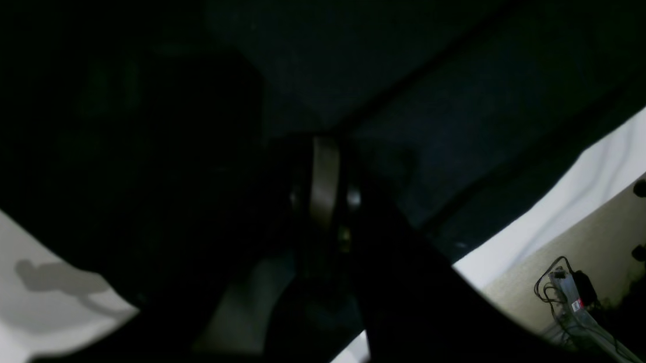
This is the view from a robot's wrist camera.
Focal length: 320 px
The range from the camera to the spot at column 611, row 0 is 12.3 cm.
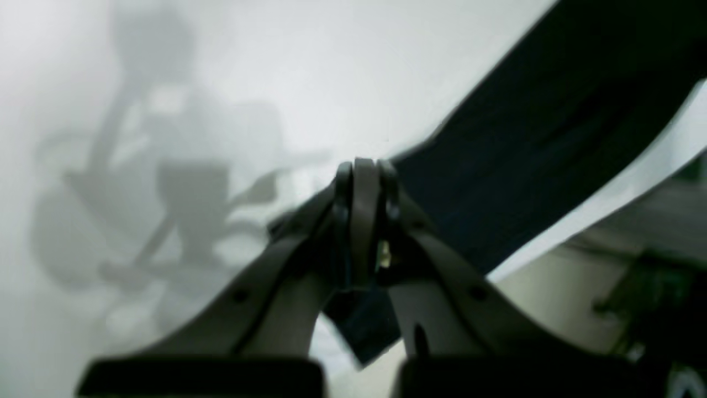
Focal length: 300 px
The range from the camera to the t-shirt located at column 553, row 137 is 29.9 cm.
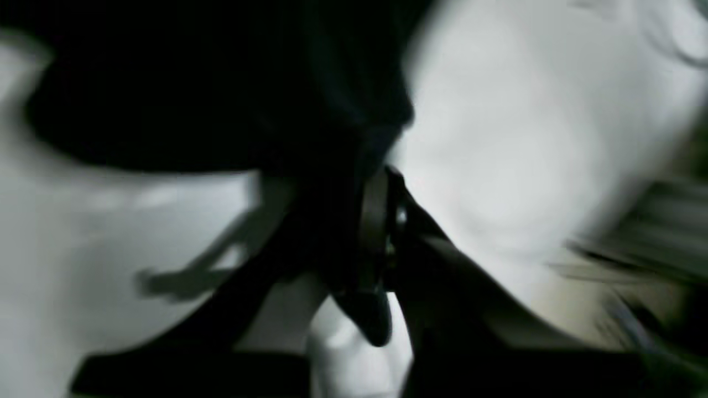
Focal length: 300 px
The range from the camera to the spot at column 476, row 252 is 21.3 cm.
